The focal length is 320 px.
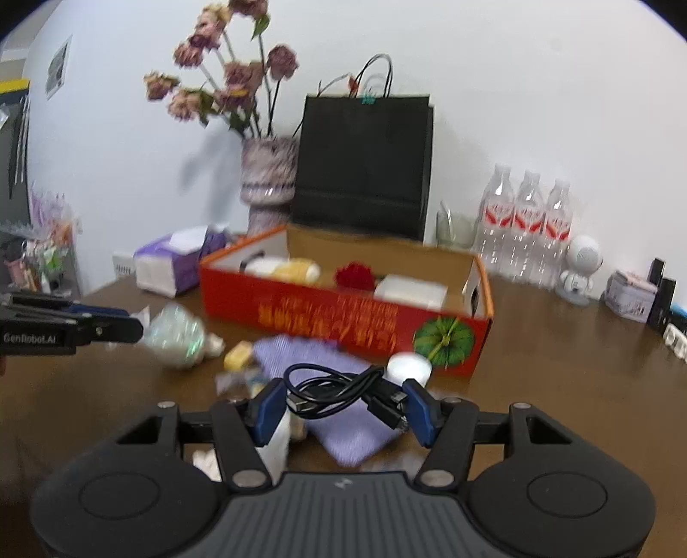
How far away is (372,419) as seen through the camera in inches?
8.95

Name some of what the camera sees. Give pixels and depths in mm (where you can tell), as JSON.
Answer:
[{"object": "white cap", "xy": [408, 367], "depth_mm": 289}, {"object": "coiled black cable", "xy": [335, 389]}, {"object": "purple cloth pouch", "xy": [309, 356]}, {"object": "yellow block", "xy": [238, 354], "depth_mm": 299}, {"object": "iridescent plastic bag", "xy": [176, 335], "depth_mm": 264}]

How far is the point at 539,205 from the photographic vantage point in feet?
1.656

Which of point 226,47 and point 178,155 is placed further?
point 178,155

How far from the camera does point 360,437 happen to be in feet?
0.689

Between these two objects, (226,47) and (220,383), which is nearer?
(220,383)

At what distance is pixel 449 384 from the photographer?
293 mm

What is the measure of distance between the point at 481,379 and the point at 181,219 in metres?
0.953

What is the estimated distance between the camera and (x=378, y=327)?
0.307 metres

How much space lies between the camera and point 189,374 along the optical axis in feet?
0.925

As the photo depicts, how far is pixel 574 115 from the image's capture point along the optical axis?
42.6 centimetres

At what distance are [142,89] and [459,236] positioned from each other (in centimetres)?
114.0

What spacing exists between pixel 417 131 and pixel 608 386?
0.483m

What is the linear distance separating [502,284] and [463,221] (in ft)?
0.499

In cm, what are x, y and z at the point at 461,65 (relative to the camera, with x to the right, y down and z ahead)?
(23.6, -49.6, 47.2)

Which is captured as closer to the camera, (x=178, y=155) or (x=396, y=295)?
(x=396, y=295)

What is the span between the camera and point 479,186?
57.4cm

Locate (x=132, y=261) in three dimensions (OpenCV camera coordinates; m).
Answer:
(-0.854, -0.196, 1.068)
